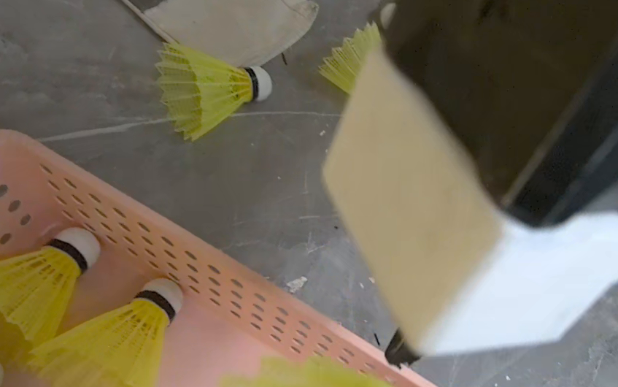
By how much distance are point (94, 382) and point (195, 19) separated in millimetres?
292

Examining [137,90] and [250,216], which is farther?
[137,90]

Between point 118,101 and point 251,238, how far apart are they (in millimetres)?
142

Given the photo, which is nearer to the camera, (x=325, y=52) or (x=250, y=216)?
(x=250, y=216)

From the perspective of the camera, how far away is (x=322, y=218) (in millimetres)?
402

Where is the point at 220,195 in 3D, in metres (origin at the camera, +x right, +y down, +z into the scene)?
(-0.061, 0.003, 0.400)

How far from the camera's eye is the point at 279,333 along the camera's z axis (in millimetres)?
323

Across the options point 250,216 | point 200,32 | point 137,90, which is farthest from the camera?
point 200,32

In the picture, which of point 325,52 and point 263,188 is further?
point 325,52

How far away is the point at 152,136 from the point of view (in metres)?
0.42

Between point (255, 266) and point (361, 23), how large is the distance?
268mm

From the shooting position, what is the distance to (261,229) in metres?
0.39

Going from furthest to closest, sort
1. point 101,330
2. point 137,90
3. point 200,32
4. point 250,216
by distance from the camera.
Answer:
1. point 200,32
2. point 137,90
3. point 250,216
4. point 101,330

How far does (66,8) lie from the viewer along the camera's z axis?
1.527ft

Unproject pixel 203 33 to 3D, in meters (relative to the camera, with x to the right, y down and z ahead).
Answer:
(-0.081, -0.123, 0.465)

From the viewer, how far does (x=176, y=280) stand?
34.7 cm

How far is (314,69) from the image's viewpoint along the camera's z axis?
475 millimetres

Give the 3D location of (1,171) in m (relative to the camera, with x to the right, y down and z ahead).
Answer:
(-0.160, -0.008, 0.318)

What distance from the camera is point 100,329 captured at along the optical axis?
30.0 cm

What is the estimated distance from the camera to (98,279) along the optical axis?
1.178 feet

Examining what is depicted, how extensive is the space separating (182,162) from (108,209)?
0.10 meters

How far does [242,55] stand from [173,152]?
10.3cm

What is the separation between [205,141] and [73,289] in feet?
0.45
